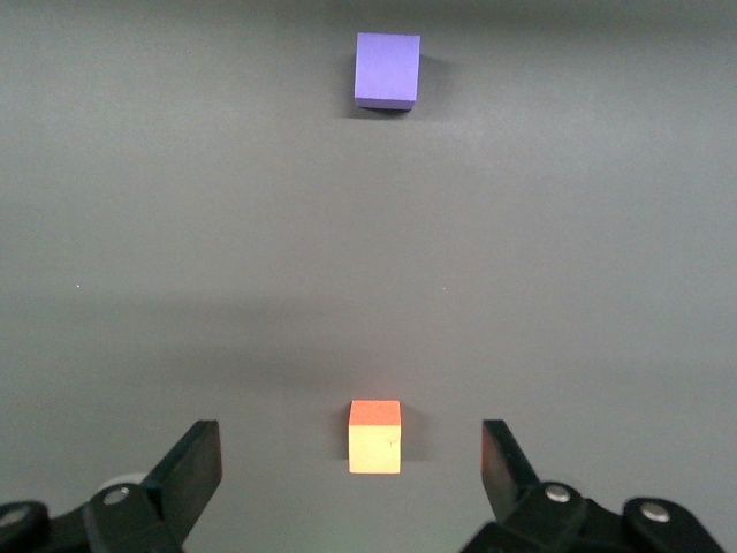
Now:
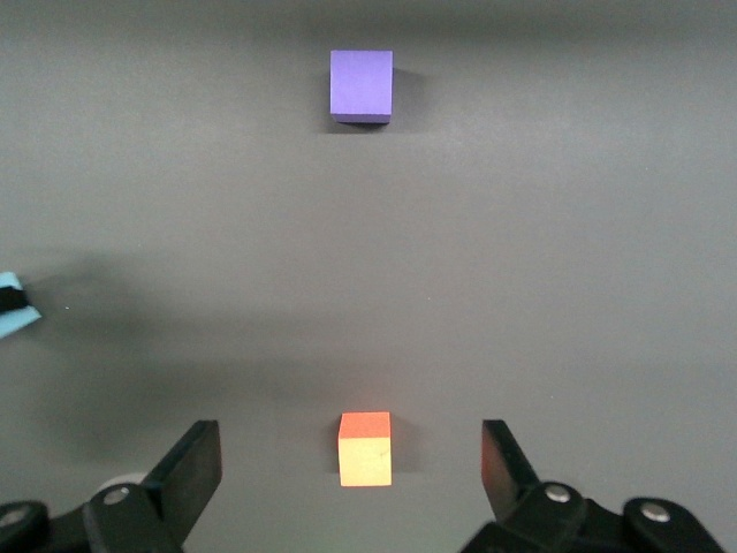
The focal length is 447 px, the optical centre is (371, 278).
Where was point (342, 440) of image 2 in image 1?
[352, 427]
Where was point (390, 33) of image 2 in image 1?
[417, 18]
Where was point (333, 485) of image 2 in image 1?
[341, 472]
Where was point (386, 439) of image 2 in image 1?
[396, 427]
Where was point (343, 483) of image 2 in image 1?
[352, 470]
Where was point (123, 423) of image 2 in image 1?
[131, 404]
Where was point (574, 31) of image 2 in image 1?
[602, 23]
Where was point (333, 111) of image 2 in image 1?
[357, 95]
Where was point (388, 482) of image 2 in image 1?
[397, 470]
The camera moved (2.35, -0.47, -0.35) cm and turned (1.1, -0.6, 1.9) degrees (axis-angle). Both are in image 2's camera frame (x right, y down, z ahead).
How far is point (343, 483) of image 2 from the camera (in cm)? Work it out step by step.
Match in image 1: (352, 470)
Lens distortion: small
Without the rotation = (352, 470) rotated by (-1.1, 0.6, -1.9) degrees = (363, 481)
Disparity in x = 363 - 343 = 20 px
Pixels from centre = 363 - 371 = -8 px
Depth = (focal length * move right - pixels from centre * move ahead) / disparity = (447 * 2.35 - (-8) * (-0.35)) / 20 = (1050.45 - 2.8) / 20 = 1047.65 / 20 = 52.4 cm
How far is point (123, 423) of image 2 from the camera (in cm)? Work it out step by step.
Match in image 1: (131, 404)
Lens distortion: small
Without the rotation = (131, 404) rotated by (-1.1, 0.6, -1.9) degrees = (140, 420)
Disparity in x = 140 - 123 = 17 px
Pixels from centre = 140 - 371 = -231 px
Depth = (focal length * move right - pixels from centre * move ahead) / disparity = (447 * 2.35 - (-231) * (-0.35)) / 17 = (1050.45 - 80.85) / 17 = 969.6 / 17 = 57.0 cm
